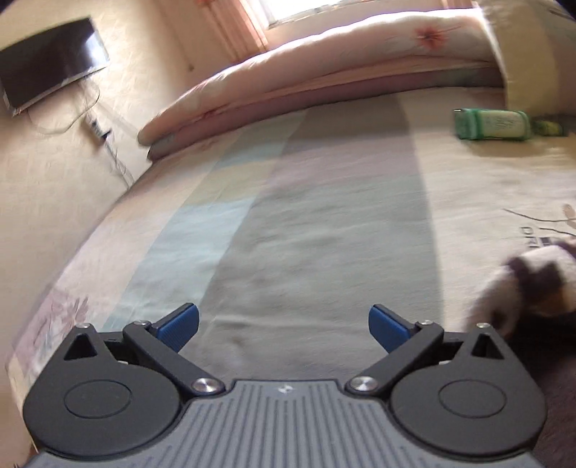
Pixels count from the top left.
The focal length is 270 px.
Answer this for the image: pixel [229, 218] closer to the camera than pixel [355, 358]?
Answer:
nope
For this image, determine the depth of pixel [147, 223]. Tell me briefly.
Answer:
From where the picture was taken, pixel [147, 223] is about 45.3cm away.
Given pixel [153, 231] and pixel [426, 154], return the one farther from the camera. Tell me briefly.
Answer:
Of pixel [153, 231] and pixel [426, 154], the more distant from the viewpoint is pixel [153, 231].
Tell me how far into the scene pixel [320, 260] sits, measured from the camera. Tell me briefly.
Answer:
Looking through the camera, pixel [320, 260] is about 24.6cm away.
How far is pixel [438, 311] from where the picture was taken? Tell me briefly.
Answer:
The depth of pixel [438, 311] is 16.8cm.
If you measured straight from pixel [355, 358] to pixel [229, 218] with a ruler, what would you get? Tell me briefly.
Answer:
The straight-line distance between pixel [355, 358] and pixel [229, 218] is 25.0cm.
